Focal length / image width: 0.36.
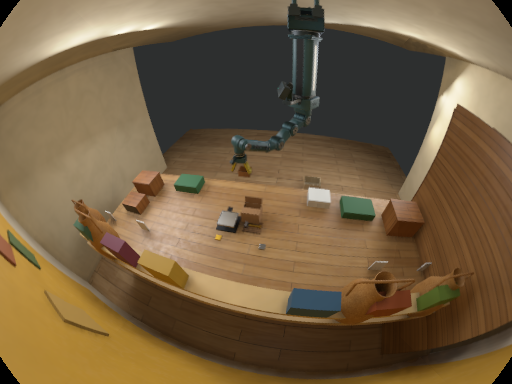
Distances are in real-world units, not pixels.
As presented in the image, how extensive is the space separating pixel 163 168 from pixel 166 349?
363.6cm

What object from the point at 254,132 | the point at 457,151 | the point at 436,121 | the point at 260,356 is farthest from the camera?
the point at 254,132

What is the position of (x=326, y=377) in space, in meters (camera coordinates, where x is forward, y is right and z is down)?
(0.888, 0.593, 1.561)

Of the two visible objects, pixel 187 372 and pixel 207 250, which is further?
pixel 207 250

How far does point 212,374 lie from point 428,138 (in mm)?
3676

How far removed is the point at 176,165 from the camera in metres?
3.832

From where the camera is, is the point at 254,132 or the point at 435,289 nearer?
the point at 435,289

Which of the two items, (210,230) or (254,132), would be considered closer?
(210,230)

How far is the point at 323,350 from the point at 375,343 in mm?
638

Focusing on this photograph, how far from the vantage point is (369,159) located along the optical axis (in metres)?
3.724

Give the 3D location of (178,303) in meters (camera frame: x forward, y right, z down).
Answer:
(1.764, -0.920, 1.323)

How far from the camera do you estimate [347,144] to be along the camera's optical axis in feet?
13.856

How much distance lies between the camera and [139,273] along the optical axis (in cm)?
116.2

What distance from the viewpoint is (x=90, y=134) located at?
1.777 meters

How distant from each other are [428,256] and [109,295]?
374.7 centimetres

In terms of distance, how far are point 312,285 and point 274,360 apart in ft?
3.472

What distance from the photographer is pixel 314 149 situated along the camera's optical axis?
4.039 metres

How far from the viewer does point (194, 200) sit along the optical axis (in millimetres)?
1851

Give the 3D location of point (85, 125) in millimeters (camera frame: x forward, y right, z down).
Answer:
(1652, -2385, -930)

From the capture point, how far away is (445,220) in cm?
90.1

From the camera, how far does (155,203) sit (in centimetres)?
184.0

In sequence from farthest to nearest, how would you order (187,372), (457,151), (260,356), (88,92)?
(88,92), (260,356), (457,151), (187,372)

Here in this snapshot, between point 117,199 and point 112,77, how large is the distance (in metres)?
2.030
